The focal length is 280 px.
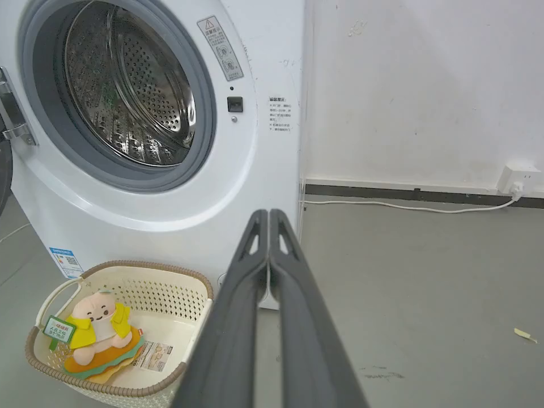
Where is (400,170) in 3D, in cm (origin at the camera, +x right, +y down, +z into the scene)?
(43.3, -11.3, 95.7)

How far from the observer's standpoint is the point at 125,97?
76.0 cm

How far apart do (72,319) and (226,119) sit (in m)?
0.460

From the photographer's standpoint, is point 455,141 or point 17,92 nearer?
point 17,92

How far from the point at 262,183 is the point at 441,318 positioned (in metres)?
0.535

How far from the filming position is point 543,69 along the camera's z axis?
73.2cm

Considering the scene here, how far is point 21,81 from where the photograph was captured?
1.428ft

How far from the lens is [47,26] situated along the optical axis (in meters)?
0.392

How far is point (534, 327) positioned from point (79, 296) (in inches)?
38.51

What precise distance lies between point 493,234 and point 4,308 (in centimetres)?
139.8

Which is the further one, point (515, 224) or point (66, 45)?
point (515, 224)

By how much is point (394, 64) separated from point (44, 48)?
2.660 ft

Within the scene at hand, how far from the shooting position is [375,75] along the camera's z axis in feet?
2.648

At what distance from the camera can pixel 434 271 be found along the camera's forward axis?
0.753 metres

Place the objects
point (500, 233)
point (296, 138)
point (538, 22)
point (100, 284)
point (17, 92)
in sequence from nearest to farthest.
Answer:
point (296, 138)
point (17, 92)
point (100, 284)
point (538, 22)
point (500, 233)

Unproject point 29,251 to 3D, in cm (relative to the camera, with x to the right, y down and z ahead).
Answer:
(-78.6, 15.5, 85.2)

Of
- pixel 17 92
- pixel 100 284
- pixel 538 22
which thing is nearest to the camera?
pixel 17 92

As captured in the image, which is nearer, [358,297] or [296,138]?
[296,138]

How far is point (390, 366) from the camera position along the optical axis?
0.557m

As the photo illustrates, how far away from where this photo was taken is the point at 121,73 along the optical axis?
0.745 m

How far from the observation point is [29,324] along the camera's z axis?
639 mm

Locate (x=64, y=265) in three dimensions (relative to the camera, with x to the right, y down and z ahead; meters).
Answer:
(-0.524, 0.156, 0.675)

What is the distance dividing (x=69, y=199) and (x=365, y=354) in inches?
26.97
